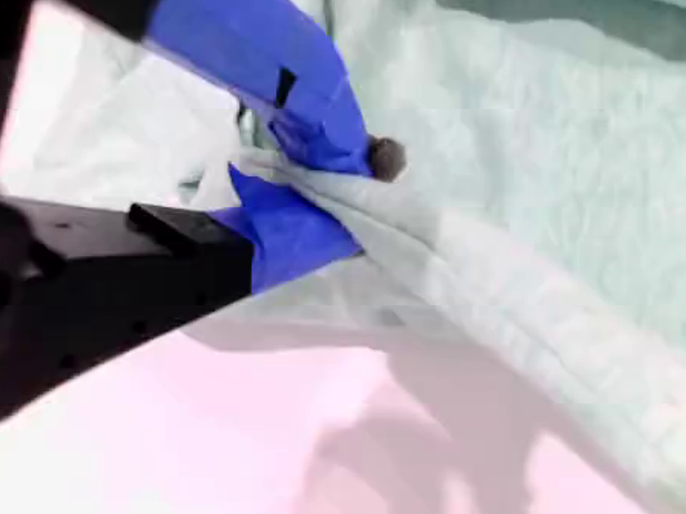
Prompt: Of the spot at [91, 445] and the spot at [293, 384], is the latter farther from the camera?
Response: no

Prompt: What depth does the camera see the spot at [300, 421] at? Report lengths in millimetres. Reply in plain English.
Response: The depth at the spot at [300, 421] is 173 millimetres.

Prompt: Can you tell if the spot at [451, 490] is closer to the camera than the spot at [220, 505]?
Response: yes

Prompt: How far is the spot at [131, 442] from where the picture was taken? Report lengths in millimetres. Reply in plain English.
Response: The photo places the spot at [131, 442] at a depth of 198 millimetres.

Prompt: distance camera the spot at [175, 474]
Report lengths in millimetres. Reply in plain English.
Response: In this image, the depth of the spot at [175, 474] is roughly 189 millimetres.

